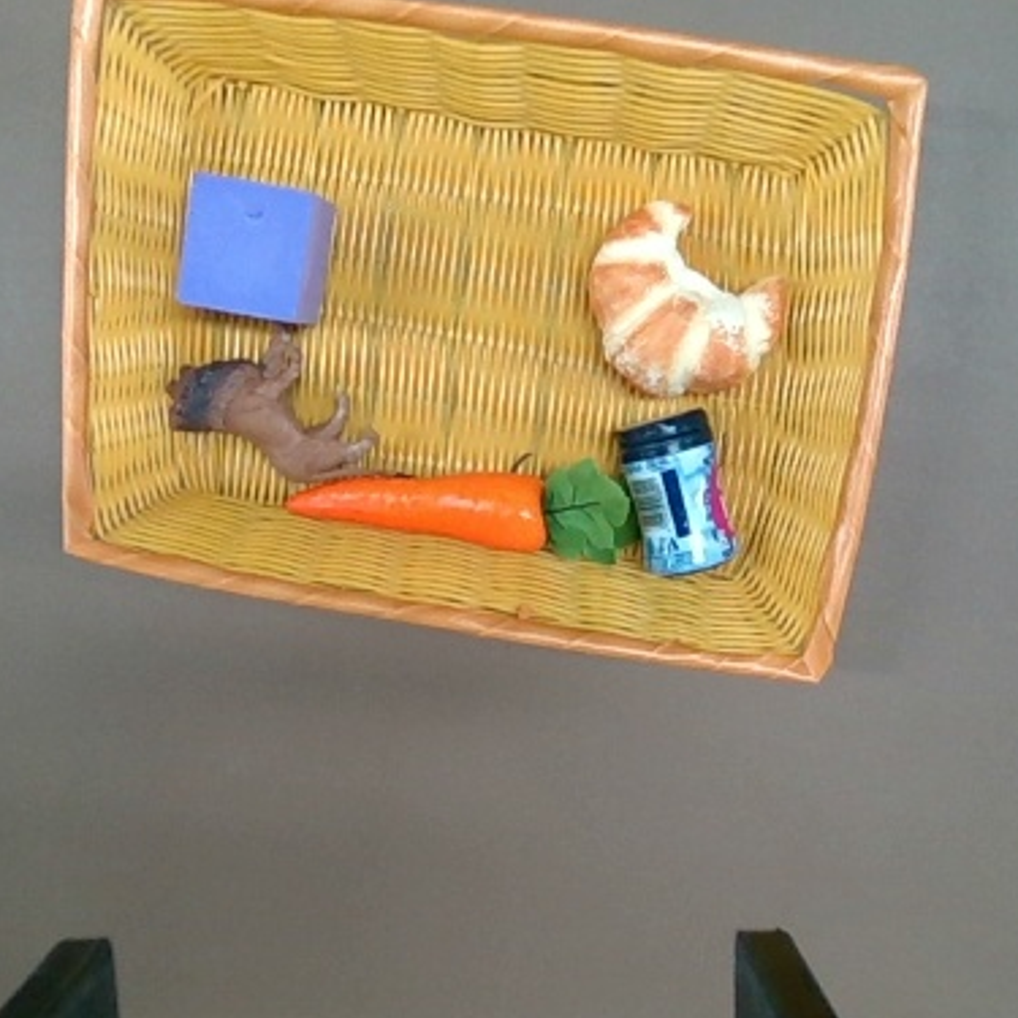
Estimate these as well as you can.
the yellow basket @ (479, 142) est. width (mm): 391
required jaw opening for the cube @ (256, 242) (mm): 70
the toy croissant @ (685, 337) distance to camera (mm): 511
